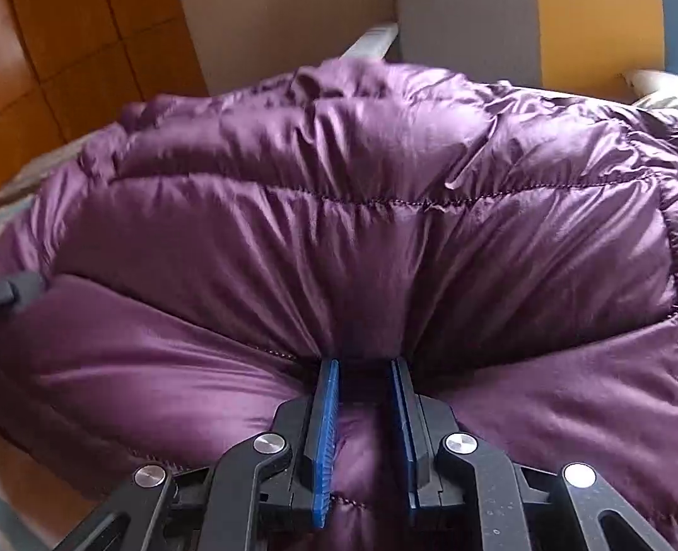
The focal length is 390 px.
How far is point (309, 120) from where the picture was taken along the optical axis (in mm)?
138

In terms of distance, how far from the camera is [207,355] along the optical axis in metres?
0.11

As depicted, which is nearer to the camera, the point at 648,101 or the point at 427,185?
the point at 427,185

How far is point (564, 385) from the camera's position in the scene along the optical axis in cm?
8.8

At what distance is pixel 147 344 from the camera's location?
0.356ft

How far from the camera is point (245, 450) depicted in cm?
7.6

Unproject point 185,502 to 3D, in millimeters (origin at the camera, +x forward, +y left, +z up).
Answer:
(66, 33, -47)

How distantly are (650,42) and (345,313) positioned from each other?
1.16 metres

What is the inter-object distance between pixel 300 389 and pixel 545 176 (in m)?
0.10

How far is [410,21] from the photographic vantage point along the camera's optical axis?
84.5 centimetres

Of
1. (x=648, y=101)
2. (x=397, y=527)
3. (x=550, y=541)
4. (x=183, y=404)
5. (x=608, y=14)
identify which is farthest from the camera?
(x=608, y=14)

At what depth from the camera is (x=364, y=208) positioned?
0.392 ft

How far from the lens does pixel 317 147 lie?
0.421 feet

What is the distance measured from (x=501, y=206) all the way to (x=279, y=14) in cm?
149.3

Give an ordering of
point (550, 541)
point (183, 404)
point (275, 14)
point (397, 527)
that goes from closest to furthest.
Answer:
point (550, 541), point (397, 527), point (183, 404), point (275, 14)

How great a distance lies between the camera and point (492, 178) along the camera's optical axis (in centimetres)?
11.2

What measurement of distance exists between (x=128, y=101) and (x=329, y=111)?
137.8 cm

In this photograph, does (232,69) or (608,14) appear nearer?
(608,14)

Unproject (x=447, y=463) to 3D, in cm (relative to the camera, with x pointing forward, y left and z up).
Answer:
(7.4, -2.3, -4.1)

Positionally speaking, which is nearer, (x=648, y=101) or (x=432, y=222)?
(x=432, y=222)

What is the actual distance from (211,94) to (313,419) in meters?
1.80

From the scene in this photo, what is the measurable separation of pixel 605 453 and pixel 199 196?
14.8 cm

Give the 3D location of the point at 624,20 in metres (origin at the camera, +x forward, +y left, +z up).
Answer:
(0.639, -0.729, 0.673)
